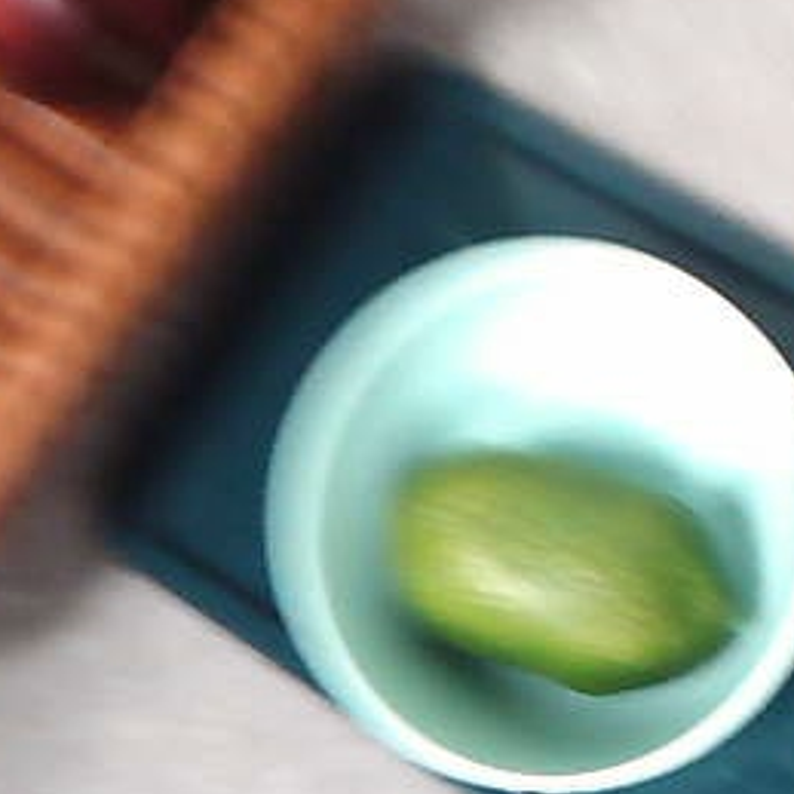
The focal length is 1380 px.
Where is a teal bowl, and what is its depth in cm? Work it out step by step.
Location: (577, 351)
Opposite edges: (551, 237), (551, 792)
Span in the image = 792 − 237 = 555 px
Actual span ≈ 12.4 cm
Depth = focal length × actual span ÷ span in the image = 1380 × 12.4 ÷ 555 = 30.8 cm
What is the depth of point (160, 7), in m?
0.362
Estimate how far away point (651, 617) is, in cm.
30.0
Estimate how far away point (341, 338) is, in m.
0.376
